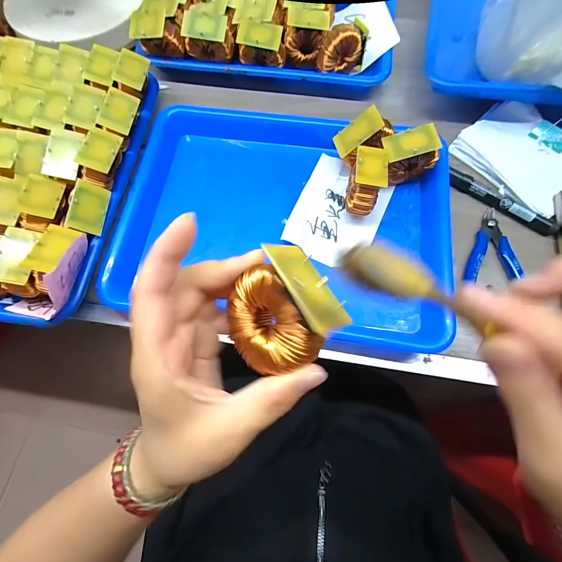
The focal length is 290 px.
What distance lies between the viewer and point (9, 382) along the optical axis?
3.236 feet

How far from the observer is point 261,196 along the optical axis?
0.339 metres

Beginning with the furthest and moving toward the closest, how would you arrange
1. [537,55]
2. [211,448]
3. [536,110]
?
[536,110]
[537,55]
[211,448]

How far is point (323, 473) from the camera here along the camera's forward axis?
329mm

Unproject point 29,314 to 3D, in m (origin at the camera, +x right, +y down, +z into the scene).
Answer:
(-0.229, 0.030, 0.262)

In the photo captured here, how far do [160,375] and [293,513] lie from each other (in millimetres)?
254

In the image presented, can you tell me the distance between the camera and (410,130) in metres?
0.286

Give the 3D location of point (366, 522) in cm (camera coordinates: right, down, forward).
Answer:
(8.9, 25.0, 29.9)

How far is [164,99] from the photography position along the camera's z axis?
1.251 ft

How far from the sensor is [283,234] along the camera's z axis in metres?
0.308

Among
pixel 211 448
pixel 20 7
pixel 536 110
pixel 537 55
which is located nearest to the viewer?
pixel 211 448

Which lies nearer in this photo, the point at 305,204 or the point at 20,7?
the point at 305,204

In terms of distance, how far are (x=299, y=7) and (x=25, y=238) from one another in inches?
15.45

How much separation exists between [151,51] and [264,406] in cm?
44.7

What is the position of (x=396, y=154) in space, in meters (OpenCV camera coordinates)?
(0.115, -0.126, 0.286)

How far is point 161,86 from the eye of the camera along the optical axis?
38.9 cm

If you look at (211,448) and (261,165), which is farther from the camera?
(261,165)

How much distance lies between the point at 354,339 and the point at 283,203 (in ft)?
0.560

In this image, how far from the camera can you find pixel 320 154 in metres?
0.348

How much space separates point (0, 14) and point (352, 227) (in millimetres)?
550

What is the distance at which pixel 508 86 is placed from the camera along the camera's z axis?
0.328 metres

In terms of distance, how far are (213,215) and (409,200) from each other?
0.730 ft

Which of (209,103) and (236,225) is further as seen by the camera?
(209,103)
